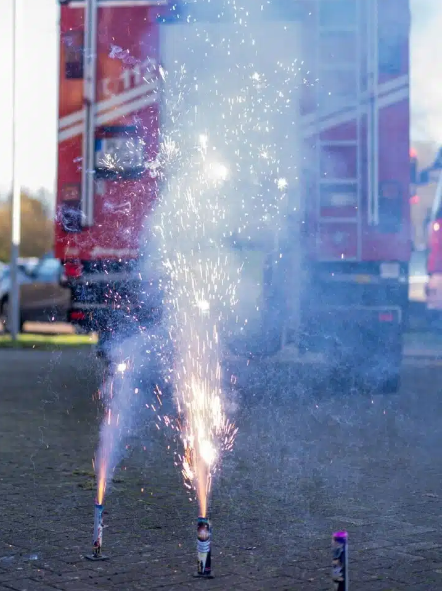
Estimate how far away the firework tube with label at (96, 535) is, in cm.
534.4
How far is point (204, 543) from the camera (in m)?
4.961
